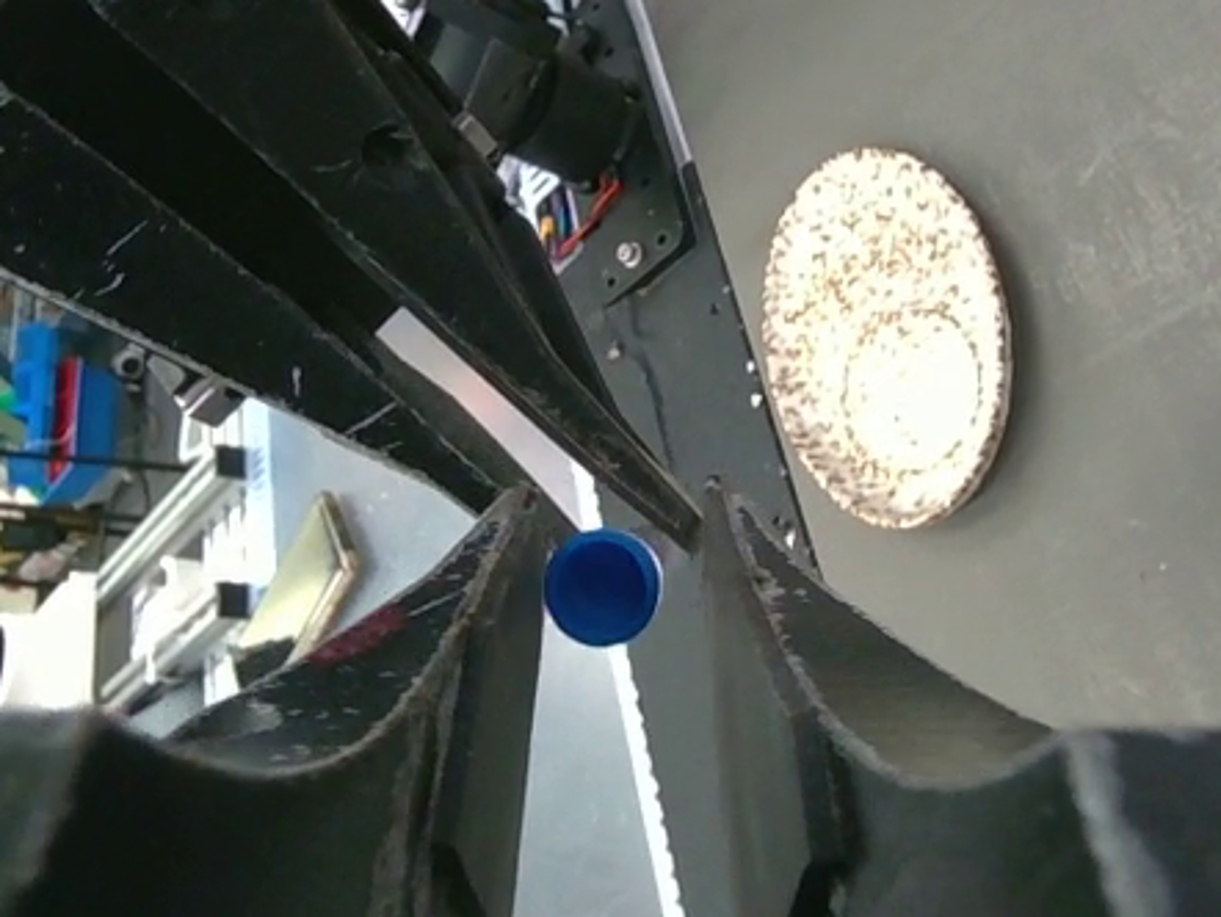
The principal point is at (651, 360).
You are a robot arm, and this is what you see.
Give the 3D coordinates of the blue-capped vial relative to the camera origin, in millimeters, with the axis convention x right, y down, z forward.
-5, 25, 124
